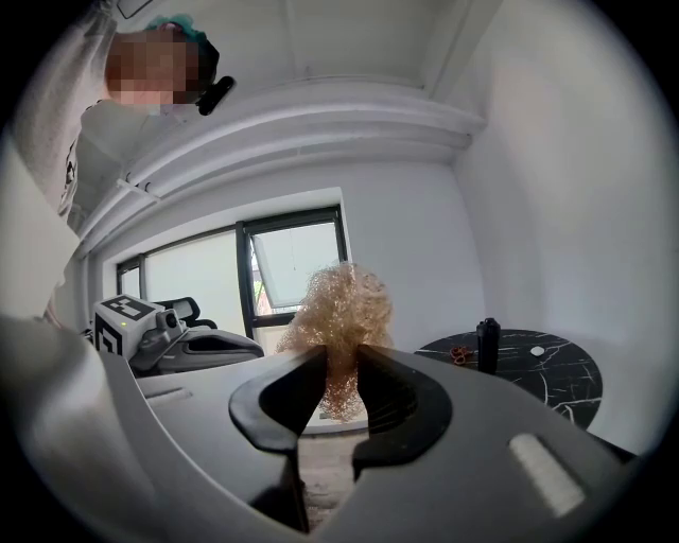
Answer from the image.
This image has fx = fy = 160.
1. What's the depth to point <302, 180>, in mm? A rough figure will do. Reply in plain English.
Roughly 1056 mm from the viewpoint.
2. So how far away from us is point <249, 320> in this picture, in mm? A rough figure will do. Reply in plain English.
Estimated at 1203 mm.
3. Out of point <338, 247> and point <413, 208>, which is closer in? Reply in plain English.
Going with point <413, 208>.
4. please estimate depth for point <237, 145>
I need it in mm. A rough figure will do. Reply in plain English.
Depth: 753 mm.
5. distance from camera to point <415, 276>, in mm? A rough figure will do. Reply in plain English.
About 1037 mm from the camera.
